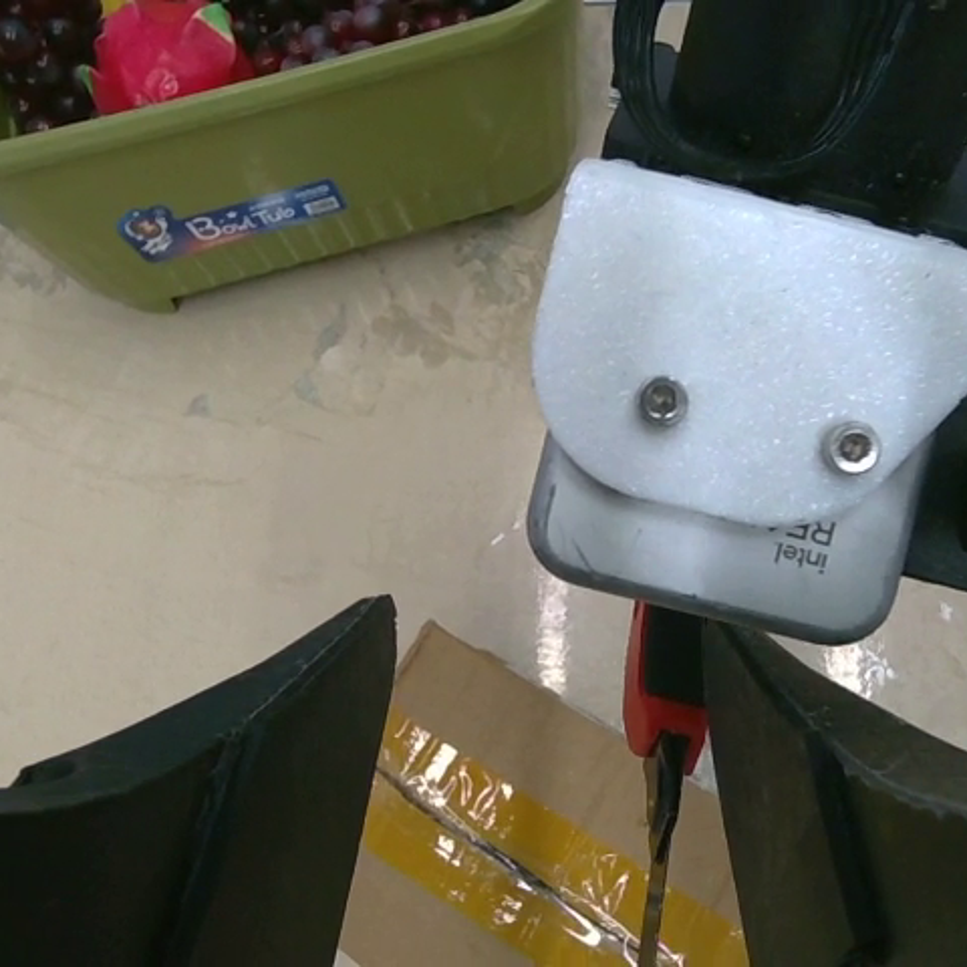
finger-to-yellow tape at pixel (579, 921) gap (metres): 0.169
